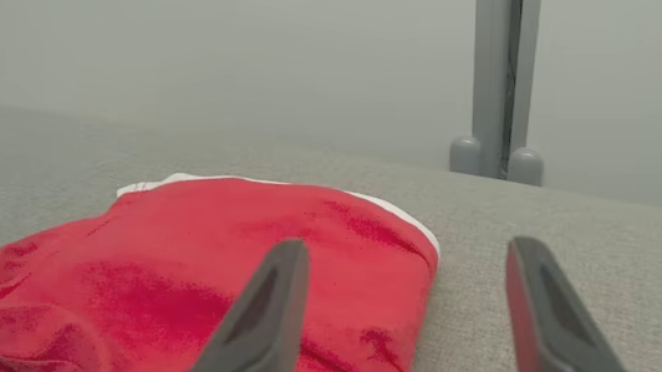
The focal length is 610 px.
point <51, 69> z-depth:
39 in
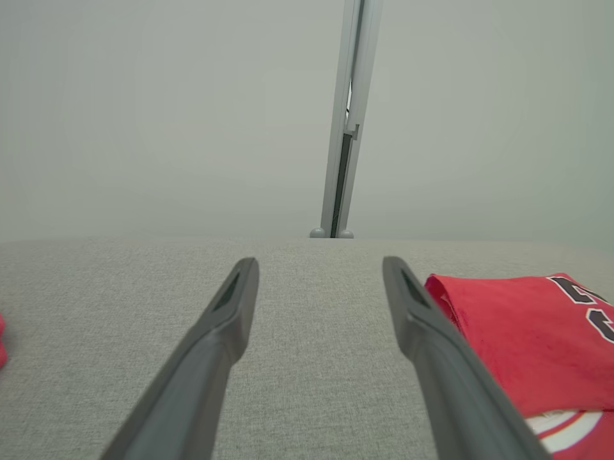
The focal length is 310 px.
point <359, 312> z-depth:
12 in
